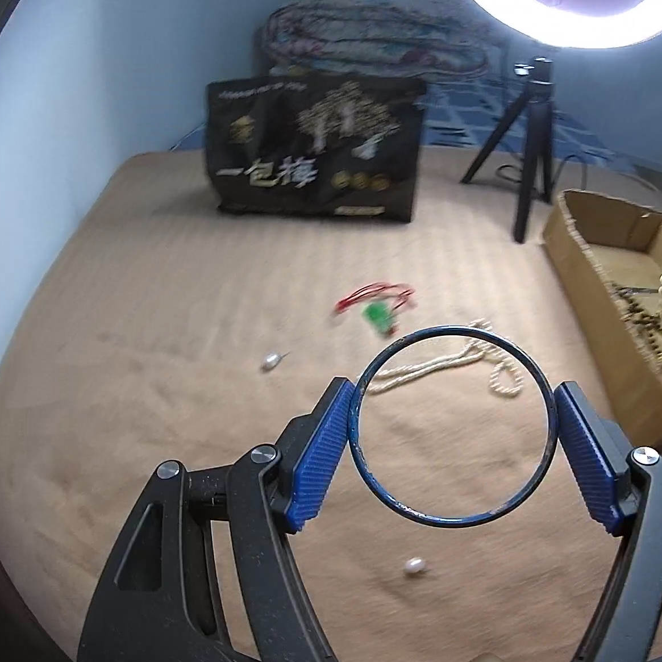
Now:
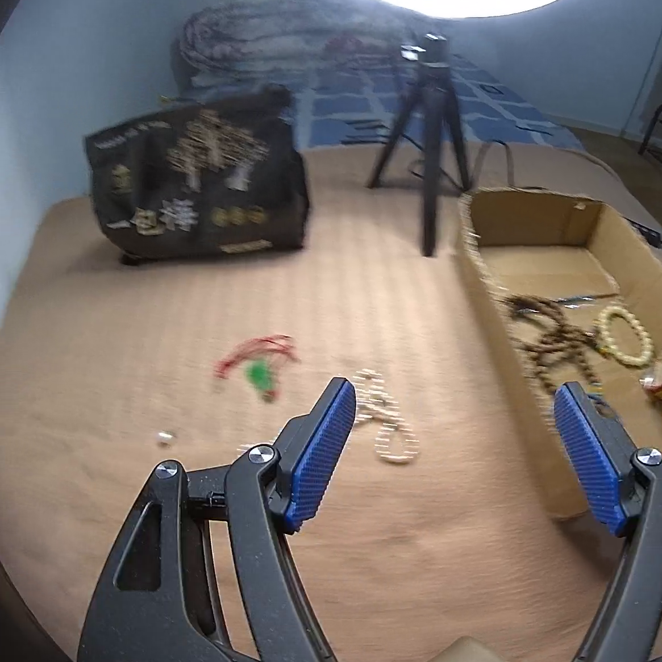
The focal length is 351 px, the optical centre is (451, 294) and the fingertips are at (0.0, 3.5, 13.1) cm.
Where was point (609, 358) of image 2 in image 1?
out of view
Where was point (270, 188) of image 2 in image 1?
[394, 163]
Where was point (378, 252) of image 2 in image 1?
[478, 233]
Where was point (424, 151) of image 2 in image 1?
[518, 155]
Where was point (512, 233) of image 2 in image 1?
[590, 232]
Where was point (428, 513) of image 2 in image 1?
[533, 441]
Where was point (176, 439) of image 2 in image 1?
[281, 364]
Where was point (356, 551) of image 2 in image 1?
[466, 472]
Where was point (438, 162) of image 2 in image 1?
[535, 164]
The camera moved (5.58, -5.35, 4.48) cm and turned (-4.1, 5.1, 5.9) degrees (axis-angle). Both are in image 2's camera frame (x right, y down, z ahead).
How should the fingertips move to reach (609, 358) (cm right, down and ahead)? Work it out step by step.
Same point in image 1: out of view, so can't triangulate
Depth ≈ 26.9 cm
Right of the camera ≈ 13.2 cm
Down from the camera ≈ 5.4 cm
From the fingertips = (right, down, depth) - fingertips = (13.2, 5.4, 26.9) - (0.0, 3.5, 13.1) = (13.2, 1.9, 13.8) cm
If I closed now, would that point be between the fingertips? no
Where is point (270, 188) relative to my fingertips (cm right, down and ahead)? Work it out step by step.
Same point in image 1: (394, 163)
Lens distortion: too large to triangulate
Depth ≈ 25.3 cm
Right of the camera ≈ -15.0 cm
Down from the camera ≈ -8.7 cm
From the fingertips = (right, down, depth) - fingertips = (-15.0, -8.7, 25.3) - (0.0, 3.5, 13.1) = (-15.0, -12.2, 12.2) cm
If I closed now, would that point be between the fingertips? no
